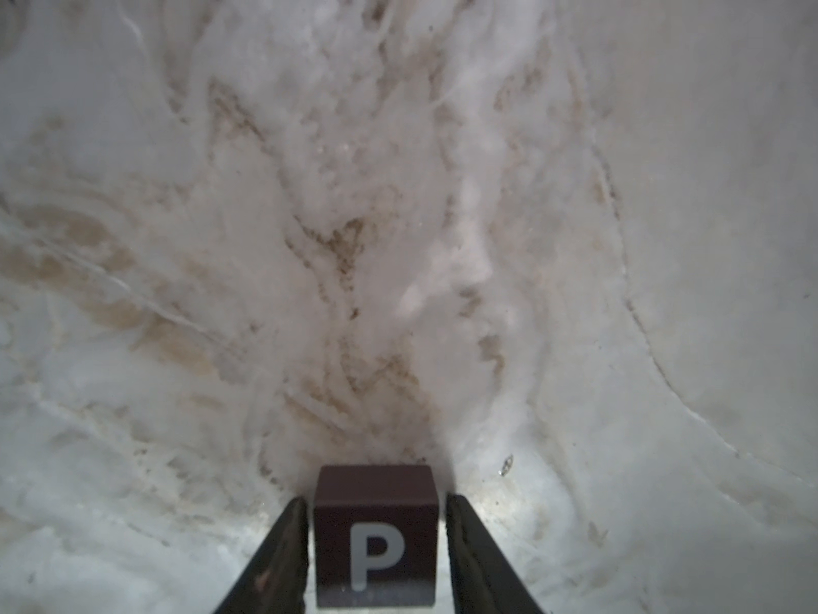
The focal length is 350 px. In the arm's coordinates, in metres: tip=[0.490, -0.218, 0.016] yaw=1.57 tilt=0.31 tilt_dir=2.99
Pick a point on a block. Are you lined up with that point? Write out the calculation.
Block: at (375, 506)
Going straight down, the gripper lands at: (381, 514)
Gap right in the picture ≈ -0.002 m
Gap up in the picture ≈ 0.014 m
Picture right, in the arm's axes = (cos(yaw), sin(yaw)) = (cos(1.57), sin(1.57)) = (0.001, 1.000)
Picture up, in the arm's axes = (-sin(yaw), cos(yaw)) = (-1.000, 0.001)
Move = gap right * picture right + gap up * picture up = -0.002 * (0.001, 1.000) + 0.014 * (-1.000, 0.001) = (-0.014, -0.002) m
Goal = tip + move = (0.490, -0.218) + (-0.014, -0.002) = (0.476, -0.220) m
Length of the move = sqrt((-0.014)^2 + (-0.002)^2) = 0.014 m
Lined up (within 0.02 m)? 0.014 < 0.02, so yes
